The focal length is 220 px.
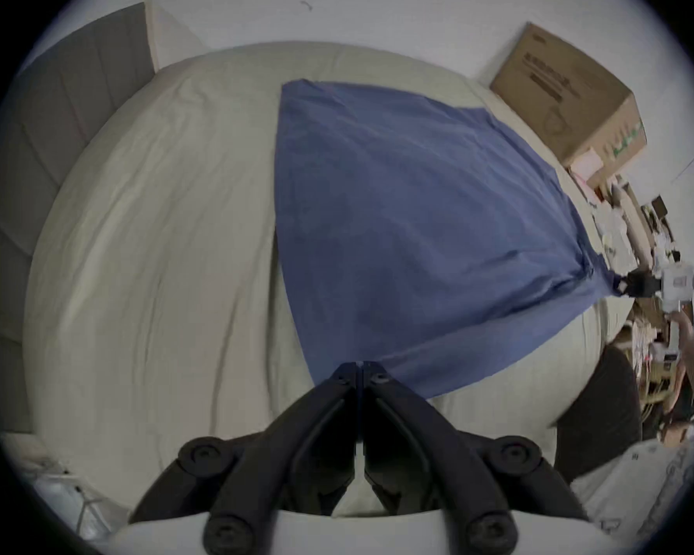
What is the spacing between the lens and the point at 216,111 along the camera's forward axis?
247 mm

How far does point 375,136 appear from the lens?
10.23 inches

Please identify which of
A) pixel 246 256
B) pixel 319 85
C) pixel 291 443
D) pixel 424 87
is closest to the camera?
pixel 291 443

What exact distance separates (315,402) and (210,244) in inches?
6.55

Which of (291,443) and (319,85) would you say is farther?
(319,85)

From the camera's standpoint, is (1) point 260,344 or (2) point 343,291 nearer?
(1) point 260,344

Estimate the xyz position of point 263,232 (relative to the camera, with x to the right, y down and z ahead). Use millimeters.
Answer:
(-75, -40, 186)

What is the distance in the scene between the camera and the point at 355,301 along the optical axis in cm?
17.4

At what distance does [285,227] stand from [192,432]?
0.19 metres

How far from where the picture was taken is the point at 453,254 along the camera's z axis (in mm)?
219

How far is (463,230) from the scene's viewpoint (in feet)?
0.79

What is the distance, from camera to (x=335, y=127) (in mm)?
259

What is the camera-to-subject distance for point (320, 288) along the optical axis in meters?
0.18

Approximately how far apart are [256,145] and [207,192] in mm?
88

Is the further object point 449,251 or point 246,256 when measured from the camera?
point 449,251

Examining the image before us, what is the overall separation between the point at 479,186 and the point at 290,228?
29.9 centimetres

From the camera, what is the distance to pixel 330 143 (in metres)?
0.24

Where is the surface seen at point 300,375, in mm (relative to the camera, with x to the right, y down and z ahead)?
(-35, 72, 151)

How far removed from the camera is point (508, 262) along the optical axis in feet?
0.76

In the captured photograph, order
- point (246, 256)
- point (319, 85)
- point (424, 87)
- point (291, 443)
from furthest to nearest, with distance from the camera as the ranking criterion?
point (424, 87) → point (319, 85) → point (246, 256) → point (291, 443)

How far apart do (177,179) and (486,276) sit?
1.224 feet

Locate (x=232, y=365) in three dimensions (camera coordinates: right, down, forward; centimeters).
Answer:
(-8.6, 6.6, 14.5)

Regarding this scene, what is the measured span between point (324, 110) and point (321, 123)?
4.4 cm
